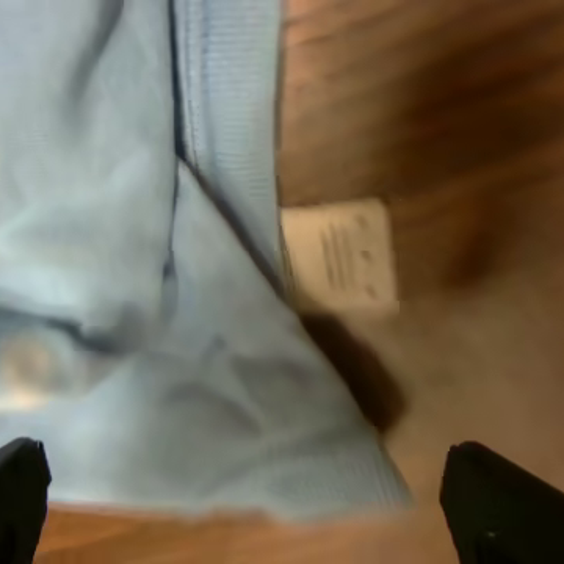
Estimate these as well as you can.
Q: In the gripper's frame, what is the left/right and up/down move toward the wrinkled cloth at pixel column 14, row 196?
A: left 2.0 in / up 1.6 in
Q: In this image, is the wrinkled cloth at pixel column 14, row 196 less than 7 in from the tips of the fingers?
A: yes
